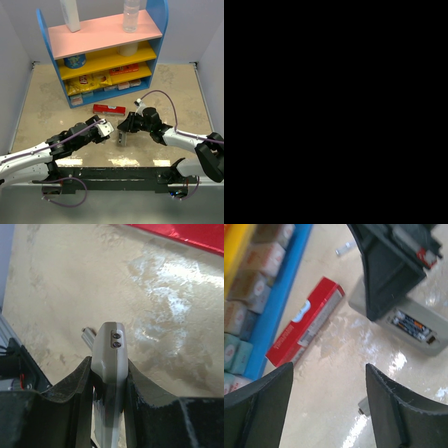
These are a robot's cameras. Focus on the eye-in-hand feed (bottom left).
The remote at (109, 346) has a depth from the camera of 11.4 cm.
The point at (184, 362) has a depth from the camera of 18.9 cm.
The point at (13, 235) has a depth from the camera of 53.9 cm.
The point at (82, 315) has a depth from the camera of 30.8 cm.
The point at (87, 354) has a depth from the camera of 29.7 cm.
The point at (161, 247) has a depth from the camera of 20.7 cm.
